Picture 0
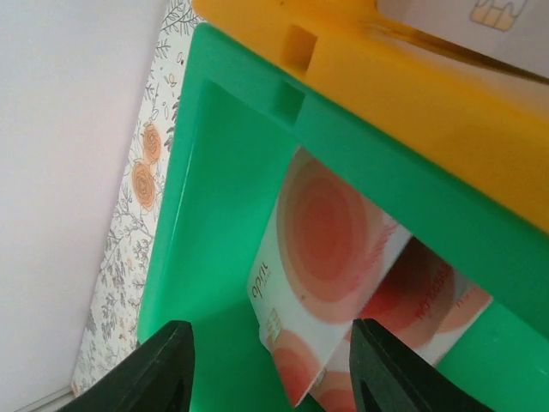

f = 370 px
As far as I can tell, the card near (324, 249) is 10 centimeters from the camera.
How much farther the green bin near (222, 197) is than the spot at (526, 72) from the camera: 4 centimeters.
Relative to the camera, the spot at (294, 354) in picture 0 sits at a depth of 12 centimeters.
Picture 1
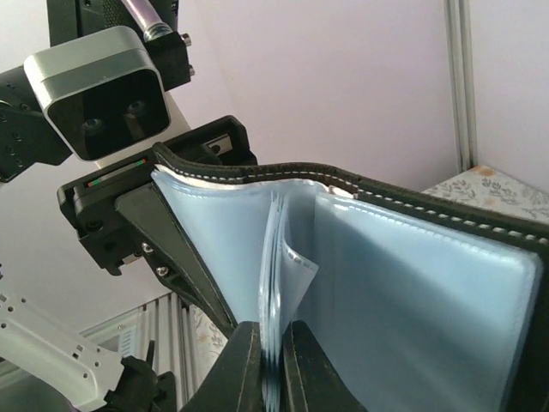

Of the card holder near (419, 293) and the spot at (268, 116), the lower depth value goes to the card holder near (419, 293).
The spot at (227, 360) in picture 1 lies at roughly 7 centimeters from the camera.
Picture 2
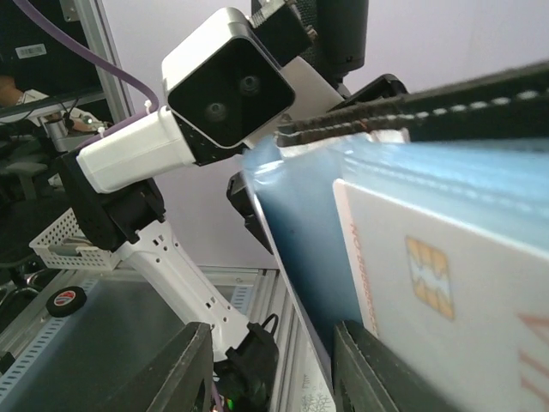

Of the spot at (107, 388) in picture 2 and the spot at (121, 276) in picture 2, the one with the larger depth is the spot at (121, 276) in picture 2.
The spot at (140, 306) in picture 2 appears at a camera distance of 77 centimeters.
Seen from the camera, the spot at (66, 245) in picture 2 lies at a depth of 86 centimeters.
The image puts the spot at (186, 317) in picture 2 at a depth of 47 centimeters.
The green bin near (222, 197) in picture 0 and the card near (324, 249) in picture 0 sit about 3 centimeters from each other.
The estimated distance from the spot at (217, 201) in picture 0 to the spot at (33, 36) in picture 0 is 17 centimeters.
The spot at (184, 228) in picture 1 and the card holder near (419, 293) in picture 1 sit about 10 centimeters from each other.
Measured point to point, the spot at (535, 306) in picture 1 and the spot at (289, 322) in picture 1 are 5 centimeters apart.
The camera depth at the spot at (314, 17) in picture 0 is 6 centimeters.
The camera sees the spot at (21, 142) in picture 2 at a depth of 284 centimeters.
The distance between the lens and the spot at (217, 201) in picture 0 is 11 centimeters.
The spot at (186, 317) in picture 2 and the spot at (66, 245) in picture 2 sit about 54 centimeters from each other.
